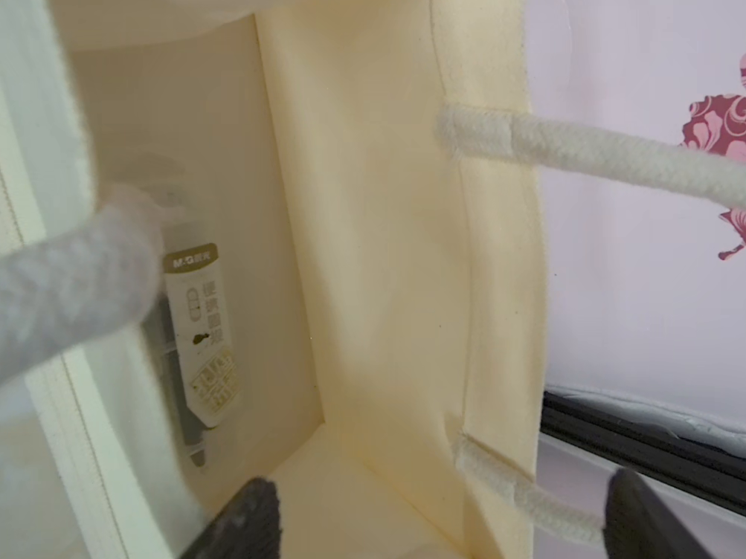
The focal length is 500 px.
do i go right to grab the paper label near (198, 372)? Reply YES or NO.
NO

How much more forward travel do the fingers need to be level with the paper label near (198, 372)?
10.4 cm

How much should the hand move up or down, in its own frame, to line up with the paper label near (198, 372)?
down: 6.4 cm

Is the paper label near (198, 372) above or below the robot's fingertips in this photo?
above

